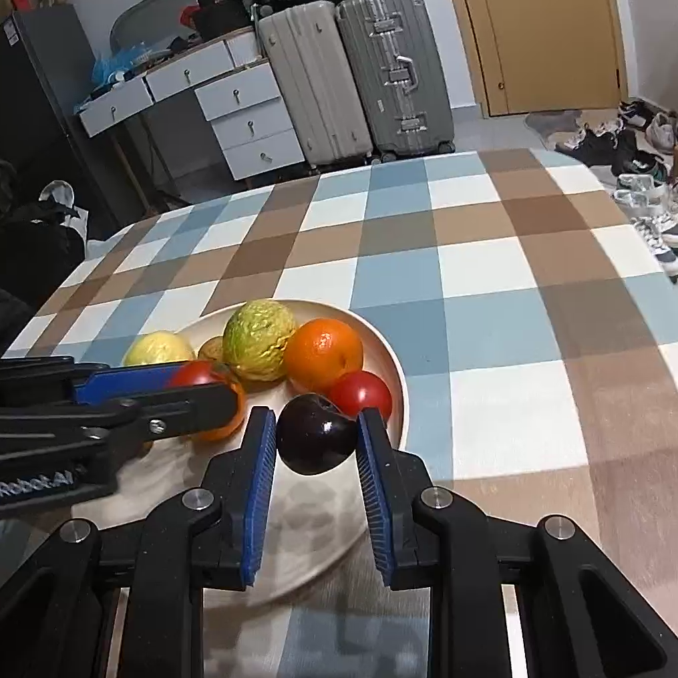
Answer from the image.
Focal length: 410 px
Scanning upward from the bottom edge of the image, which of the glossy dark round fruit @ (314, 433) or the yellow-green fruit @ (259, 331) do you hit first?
the glossy dark round fruit
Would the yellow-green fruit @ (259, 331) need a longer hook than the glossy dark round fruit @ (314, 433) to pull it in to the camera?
yes
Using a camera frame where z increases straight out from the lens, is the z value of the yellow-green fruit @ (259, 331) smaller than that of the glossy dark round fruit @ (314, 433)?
no
